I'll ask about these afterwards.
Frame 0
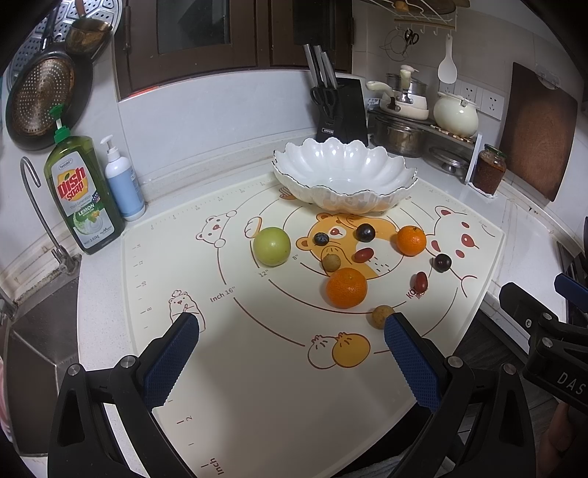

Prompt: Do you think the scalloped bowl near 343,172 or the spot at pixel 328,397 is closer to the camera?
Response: Going with the spot at pixel 328,397.

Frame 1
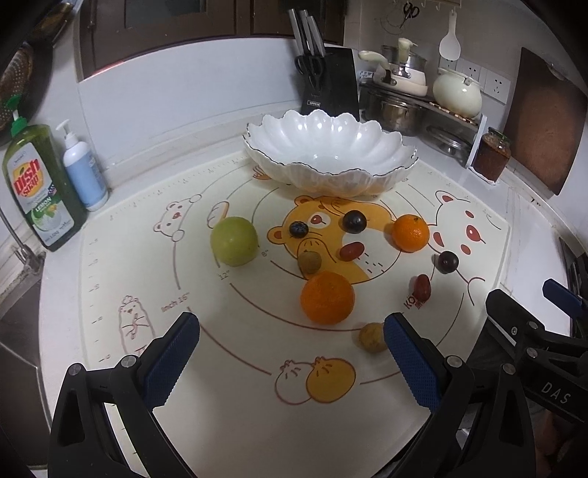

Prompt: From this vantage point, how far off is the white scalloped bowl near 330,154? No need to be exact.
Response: The camera is 40 cm from the white scalloped bowl near 330,154.

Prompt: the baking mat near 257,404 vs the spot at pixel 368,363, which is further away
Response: The spot at pixel 368,363 is the more distant one.

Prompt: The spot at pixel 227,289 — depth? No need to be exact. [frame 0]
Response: 27 cm from the camera.

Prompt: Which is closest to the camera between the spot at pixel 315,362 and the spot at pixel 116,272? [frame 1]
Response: The spot at pixel 315,362 sits closer.

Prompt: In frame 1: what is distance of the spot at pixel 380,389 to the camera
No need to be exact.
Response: Roughly 15 cm.

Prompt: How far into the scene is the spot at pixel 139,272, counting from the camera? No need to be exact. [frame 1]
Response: Estimated at 22 cm.

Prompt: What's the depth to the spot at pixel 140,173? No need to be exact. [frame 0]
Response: I'd say 41 cm.

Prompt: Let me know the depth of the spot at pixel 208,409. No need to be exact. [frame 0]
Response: I'd say 16 cm.

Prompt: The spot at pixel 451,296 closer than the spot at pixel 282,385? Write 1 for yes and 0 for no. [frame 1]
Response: 0

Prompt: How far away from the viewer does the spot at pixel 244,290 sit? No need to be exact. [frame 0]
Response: Close to 27 cm.

